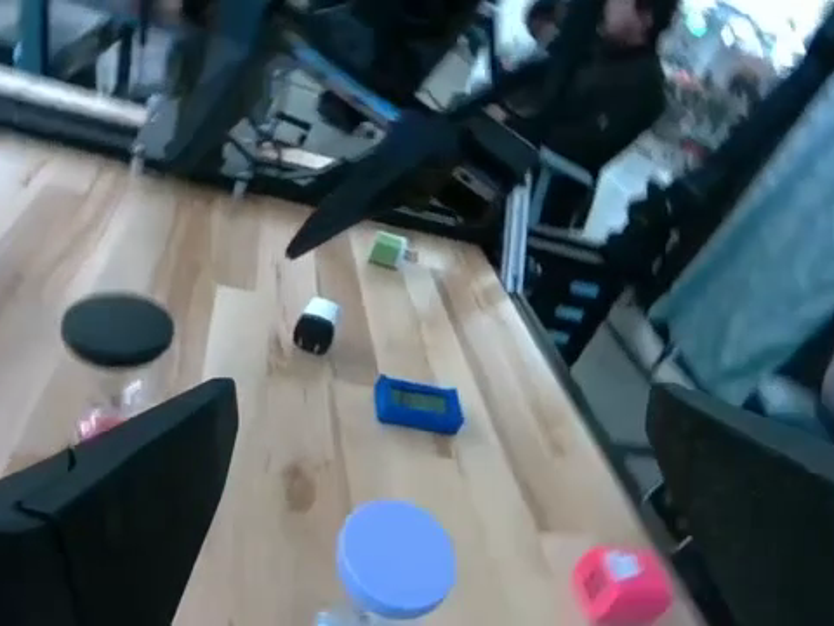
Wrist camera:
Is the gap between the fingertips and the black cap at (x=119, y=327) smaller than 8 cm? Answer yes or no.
No.
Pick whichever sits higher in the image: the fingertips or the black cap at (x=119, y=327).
The black cap at (x=119, y=327).
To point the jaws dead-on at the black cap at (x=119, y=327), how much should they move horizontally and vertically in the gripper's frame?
Left: 13.3 cm / down: 3.4 cm.
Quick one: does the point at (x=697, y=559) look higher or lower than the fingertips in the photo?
Lower.
